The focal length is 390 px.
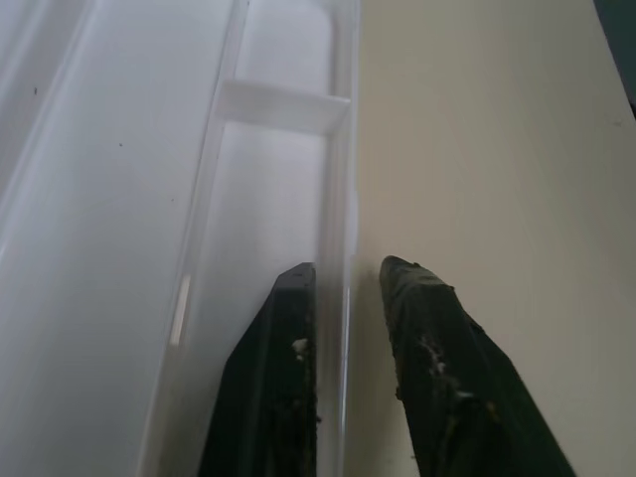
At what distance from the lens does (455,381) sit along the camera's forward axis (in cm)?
6.0

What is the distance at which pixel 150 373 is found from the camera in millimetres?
88

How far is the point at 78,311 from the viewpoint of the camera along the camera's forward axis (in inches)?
3.59

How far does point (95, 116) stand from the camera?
0.11 m

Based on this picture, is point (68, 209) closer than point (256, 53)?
Yes

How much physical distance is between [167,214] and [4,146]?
0.04 m

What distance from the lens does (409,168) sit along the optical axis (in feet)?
0.41

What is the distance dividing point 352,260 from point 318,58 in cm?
7.3

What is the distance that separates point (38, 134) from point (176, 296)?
0.190ft

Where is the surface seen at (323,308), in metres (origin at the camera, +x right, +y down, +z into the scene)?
(0.002, 0.018, 0.103)

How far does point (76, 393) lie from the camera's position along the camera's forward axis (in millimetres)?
85

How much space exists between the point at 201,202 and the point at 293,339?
2.11 inches

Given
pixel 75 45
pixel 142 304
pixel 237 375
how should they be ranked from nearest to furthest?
pixel 237 375 < pixel 142 304 < pixel 75 45

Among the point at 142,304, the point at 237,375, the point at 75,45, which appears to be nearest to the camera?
the point at 237,375

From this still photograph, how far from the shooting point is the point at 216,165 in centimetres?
11.2

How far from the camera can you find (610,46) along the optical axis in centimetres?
17.0

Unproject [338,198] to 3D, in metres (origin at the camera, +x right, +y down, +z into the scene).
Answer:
(0.006, -0.012, 0.115)

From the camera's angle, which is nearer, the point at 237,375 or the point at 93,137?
the point at 237,375

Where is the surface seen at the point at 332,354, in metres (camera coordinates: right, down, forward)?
(0.004, 0.028, 0.097)

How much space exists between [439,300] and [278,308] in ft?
0.10

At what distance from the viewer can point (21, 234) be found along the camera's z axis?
0.308 feet

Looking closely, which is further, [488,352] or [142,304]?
[142,304]

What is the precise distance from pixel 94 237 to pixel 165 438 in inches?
2.03
